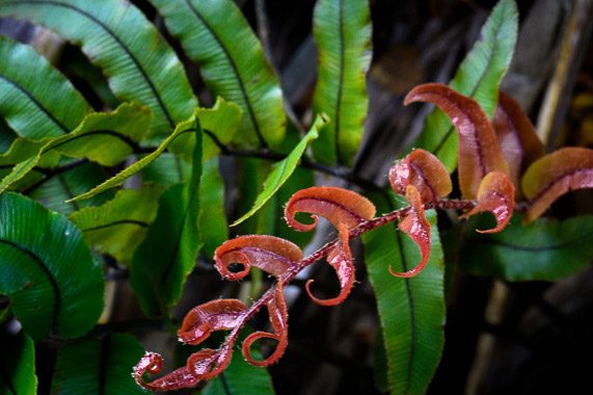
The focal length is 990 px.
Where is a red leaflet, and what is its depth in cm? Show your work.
Position in the image: (468, 132)
Endpoints: (435, 83), (488, 173)
Apparent size = sqrt((488 - 435)^2 + (173 - 83)^2) = 104 px
Real size ≈ 3.5 cm
Depth = focal length * real size / apparent size = 990 * 3.5 / 104 = 33.3 cm
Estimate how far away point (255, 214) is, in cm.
35.3
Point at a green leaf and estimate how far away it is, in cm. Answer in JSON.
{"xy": [406, 311], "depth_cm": 33.8}
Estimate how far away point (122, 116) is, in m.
0.320
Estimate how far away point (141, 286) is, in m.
0.339
